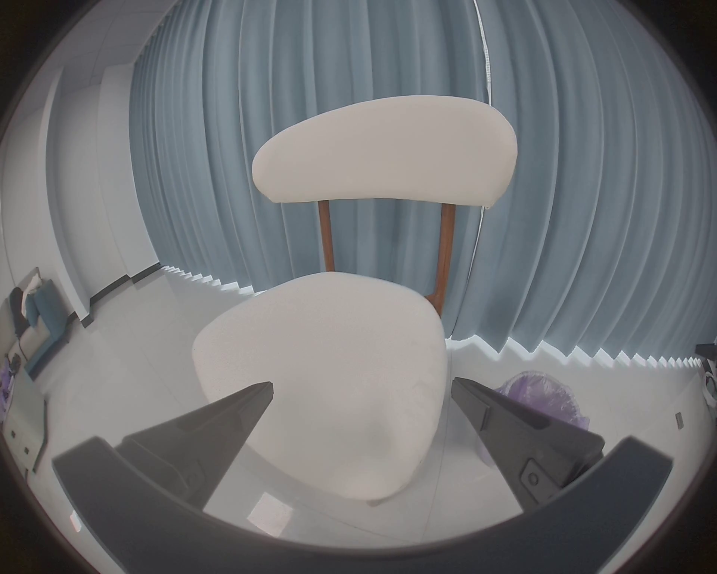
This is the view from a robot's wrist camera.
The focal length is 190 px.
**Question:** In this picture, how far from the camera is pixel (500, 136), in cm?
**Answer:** The camera is 16cm from pixel (500, 136).

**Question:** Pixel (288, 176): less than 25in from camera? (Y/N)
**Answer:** Y.

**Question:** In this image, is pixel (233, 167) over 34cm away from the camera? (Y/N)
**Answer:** Y.

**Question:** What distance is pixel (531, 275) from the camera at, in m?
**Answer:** Roughly 0.51m.

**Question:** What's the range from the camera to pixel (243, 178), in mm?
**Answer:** Estimated at 786mm.

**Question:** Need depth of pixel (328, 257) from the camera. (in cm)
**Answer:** The depth is 54cm.

